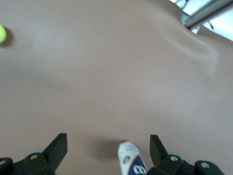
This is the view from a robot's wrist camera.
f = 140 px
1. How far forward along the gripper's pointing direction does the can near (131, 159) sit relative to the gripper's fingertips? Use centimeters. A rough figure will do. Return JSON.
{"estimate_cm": 23}
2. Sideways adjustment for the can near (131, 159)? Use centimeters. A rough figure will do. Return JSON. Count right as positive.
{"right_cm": 5}
